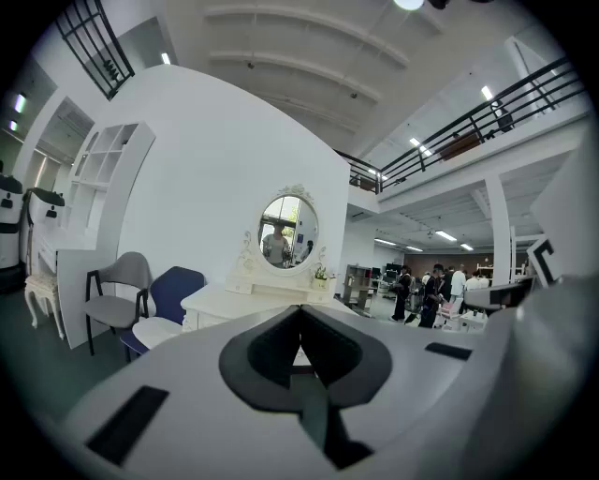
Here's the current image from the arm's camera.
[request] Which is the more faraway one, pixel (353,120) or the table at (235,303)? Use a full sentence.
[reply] Of pixel (353,120) and the table at (235,303), the camera is farther from pixel (353,120).
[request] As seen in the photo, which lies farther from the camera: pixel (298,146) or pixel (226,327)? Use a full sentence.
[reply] Depth comparison of pixel (298,146) and pixel (226,327): the farther is pixel (298,146).
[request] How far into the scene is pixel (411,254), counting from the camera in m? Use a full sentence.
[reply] The range from the camera to pixel (411,254) is 5.273 m.
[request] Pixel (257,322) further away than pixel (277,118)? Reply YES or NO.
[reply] NO
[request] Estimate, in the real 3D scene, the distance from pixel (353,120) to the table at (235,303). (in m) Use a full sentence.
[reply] The table at (235,303) lies at a distance from pixel (353,120) of about 5.805 m.
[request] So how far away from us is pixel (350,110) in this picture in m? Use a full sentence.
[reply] Pixel (350,110) has a depth from the camera of 3.498 m.
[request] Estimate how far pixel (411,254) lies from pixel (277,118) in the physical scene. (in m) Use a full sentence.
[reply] distance from pixel (277,118) to pixel (411,254) is roughly 6.879 m
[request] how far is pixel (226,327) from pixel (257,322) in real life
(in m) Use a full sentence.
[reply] Taking depth into account, pixel (257,322) and pixel (226,327) are 0.019 m apart.
